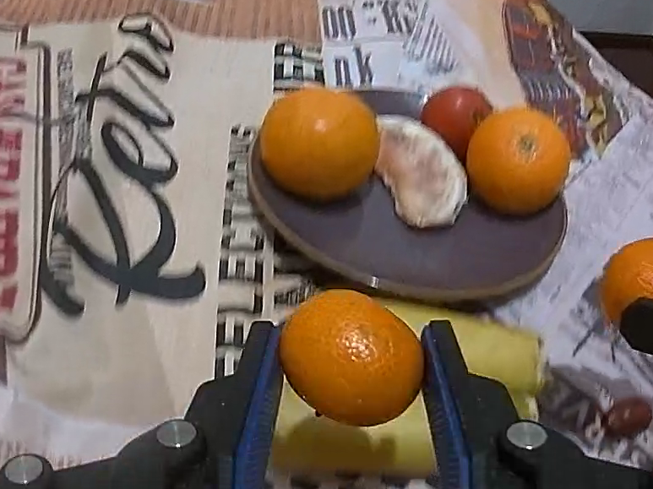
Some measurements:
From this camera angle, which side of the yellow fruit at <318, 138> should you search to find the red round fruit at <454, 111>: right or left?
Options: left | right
right
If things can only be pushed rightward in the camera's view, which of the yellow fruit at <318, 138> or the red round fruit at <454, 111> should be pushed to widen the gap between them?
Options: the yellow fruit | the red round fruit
the red round fruit
